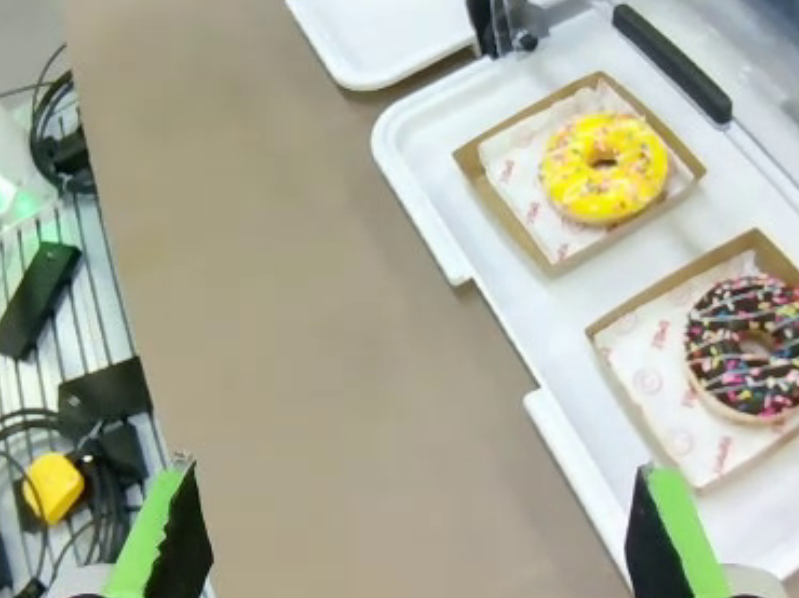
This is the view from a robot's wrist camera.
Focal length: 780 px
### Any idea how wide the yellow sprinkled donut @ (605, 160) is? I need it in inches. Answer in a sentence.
The estimated width of the yellow sprinkled donut @ (605, 160) is 3.6 inches.

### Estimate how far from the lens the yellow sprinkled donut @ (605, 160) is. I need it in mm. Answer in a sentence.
Relative to the camera, the yellow sprinkled donut @ (605, 160) sits at a depth of 548 millimeters.

